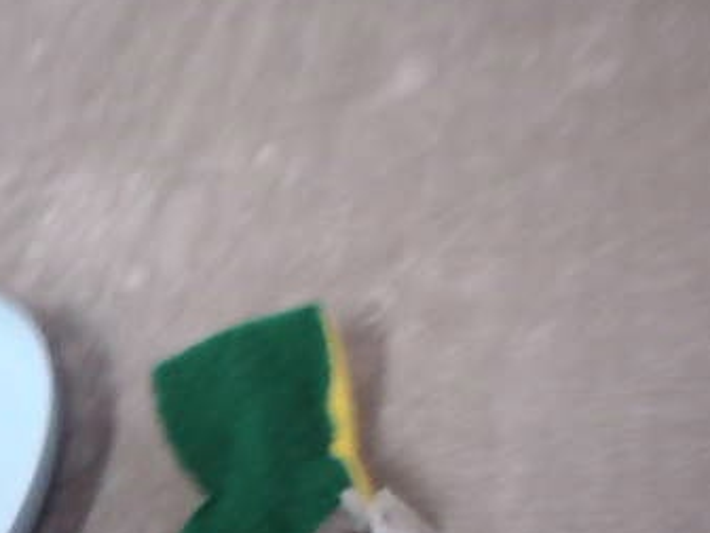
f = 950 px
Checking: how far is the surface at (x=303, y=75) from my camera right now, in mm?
approx. 484 millimeters
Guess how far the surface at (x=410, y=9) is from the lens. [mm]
approx. 481 millimeters
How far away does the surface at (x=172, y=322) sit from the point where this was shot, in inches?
approx. 16 inches
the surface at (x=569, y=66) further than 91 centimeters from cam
no
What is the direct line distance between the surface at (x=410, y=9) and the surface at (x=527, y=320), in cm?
approx. 21 centimeters
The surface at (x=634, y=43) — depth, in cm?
approx. 40 centimeters
